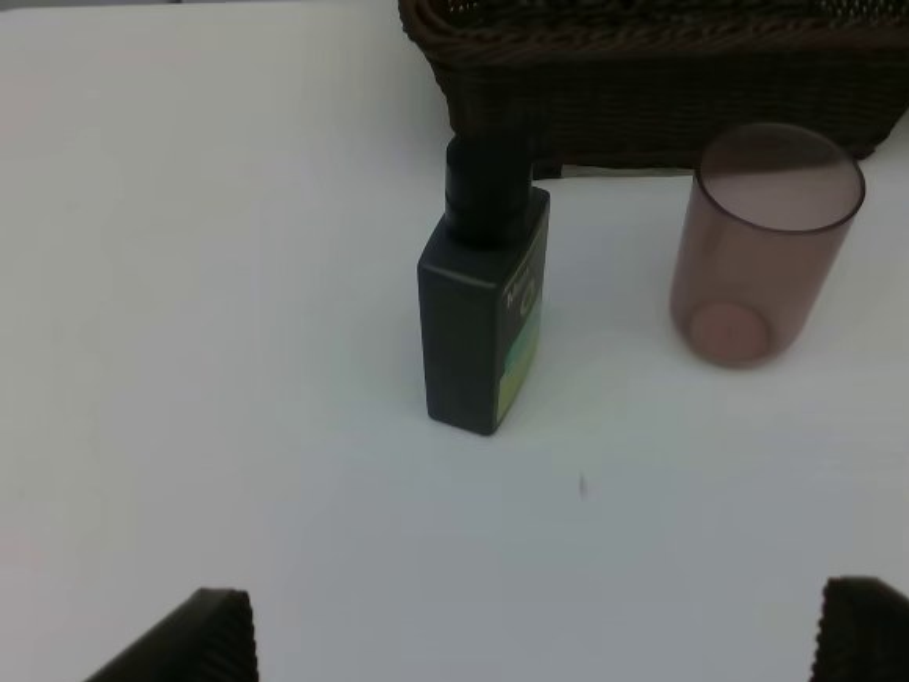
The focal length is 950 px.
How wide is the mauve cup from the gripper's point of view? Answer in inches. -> 2.5 inches
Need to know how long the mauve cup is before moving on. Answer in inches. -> 4.4 inches
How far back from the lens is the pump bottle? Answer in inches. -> 13.7 inches
